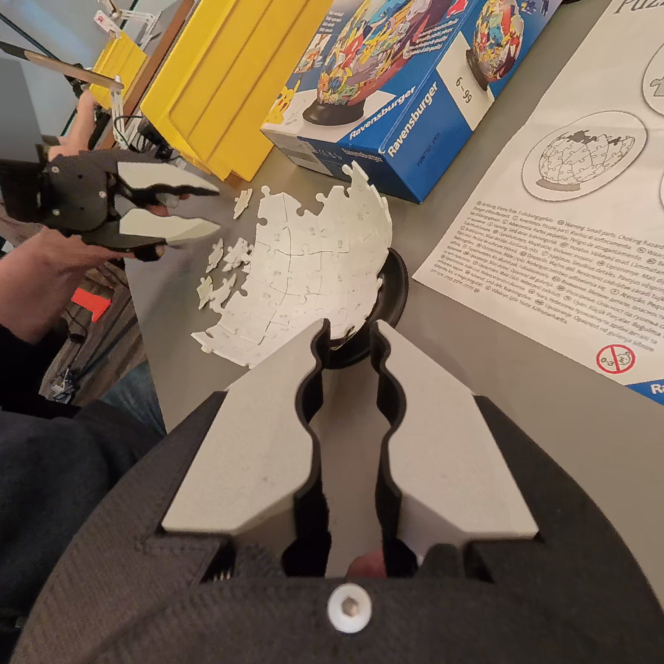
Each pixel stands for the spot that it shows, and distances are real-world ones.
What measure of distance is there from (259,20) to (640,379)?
438 mm

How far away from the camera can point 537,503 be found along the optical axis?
0.064 meters

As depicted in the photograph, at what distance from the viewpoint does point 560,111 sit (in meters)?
0.197

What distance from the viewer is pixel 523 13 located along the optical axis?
211mm

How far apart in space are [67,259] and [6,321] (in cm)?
11.1

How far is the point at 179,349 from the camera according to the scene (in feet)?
1.300

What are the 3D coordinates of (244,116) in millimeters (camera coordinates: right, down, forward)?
(-90, -223, 407)

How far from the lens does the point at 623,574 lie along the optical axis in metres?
0.052

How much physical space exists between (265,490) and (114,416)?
0.417 metres

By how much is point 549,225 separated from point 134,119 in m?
1.678

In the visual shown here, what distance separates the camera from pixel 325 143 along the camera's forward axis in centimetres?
26.1

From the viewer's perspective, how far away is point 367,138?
0.720ft

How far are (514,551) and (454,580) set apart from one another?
1.4 cm

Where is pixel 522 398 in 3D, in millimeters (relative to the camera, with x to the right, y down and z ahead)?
(81, 29, 149)

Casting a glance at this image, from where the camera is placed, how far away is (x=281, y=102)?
335mm

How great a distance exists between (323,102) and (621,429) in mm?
276

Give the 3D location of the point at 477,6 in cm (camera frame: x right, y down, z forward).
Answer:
(7.6, -16.7, 19.9)

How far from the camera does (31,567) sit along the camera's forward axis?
0.217 m
